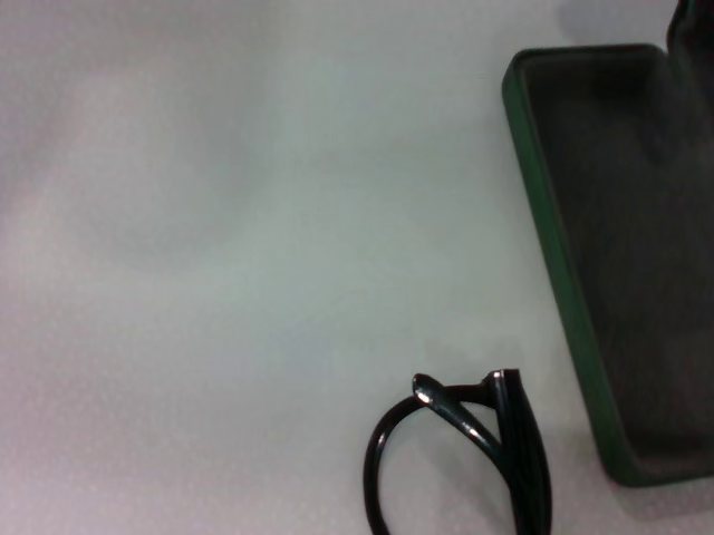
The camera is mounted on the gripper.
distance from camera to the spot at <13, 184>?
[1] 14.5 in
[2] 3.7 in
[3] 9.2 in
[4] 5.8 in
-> 3
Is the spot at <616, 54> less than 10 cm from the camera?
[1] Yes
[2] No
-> 2
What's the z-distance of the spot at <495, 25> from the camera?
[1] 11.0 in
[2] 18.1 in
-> 1
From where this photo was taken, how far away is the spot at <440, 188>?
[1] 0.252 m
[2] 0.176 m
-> 1
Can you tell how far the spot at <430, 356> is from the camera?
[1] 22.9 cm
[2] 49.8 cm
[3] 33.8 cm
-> 1
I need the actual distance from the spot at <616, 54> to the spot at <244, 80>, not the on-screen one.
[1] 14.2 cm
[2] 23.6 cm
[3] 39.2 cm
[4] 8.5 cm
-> 1
